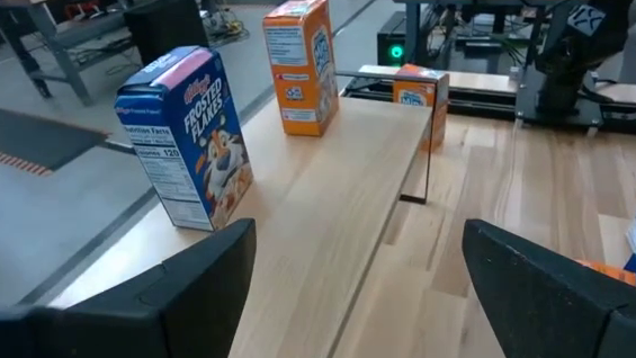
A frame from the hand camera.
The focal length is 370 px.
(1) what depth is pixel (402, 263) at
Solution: It's about 0.424 m away.
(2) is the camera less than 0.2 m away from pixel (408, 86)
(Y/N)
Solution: N
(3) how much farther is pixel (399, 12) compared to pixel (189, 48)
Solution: Pixel (399, 12) is farther by 2.123 m.
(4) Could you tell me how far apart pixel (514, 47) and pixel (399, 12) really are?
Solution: Roughly 0.861 m in a straight line.
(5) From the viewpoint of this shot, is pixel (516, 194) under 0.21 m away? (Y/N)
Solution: N
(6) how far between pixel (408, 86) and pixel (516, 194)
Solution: Just about 0.215 m.
